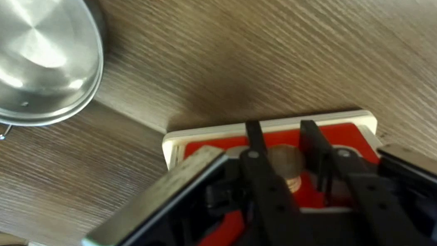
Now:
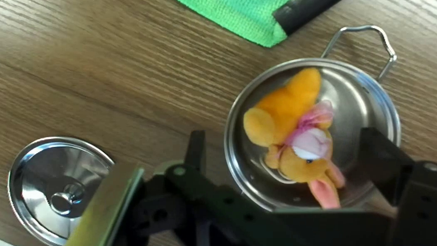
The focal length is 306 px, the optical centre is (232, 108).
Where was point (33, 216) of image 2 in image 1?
out of view
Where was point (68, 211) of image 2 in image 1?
out of view
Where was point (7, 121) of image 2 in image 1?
out of view
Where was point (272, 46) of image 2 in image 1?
out of view
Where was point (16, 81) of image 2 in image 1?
out of view
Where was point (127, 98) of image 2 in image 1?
out of view
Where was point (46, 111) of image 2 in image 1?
out of view
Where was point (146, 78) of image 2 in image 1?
out of view
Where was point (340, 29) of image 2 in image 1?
out of view
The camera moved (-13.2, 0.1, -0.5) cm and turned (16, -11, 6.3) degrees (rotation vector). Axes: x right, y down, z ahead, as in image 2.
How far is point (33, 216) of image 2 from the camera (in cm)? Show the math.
Match in image 1: out of view, so can't triangulate
Depth ≈ 24.7 cm
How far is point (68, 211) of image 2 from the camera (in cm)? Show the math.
Match in image 1: out of view, so can't triangulate
Depth ≈ 24.3 cm
